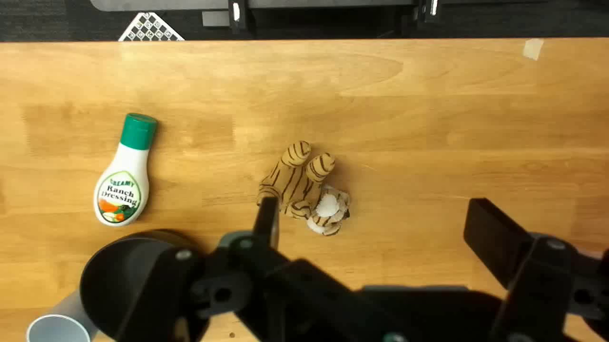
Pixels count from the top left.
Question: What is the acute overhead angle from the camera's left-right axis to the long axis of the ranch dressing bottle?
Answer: ~70 degrees

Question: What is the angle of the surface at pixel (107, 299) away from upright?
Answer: ~20 degrees

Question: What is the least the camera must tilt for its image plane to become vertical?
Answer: ~74 degrees

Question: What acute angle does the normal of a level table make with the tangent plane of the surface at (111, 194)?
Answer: ~87 degrees

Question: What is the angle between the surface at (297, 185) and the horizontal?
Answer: ~32 degrees

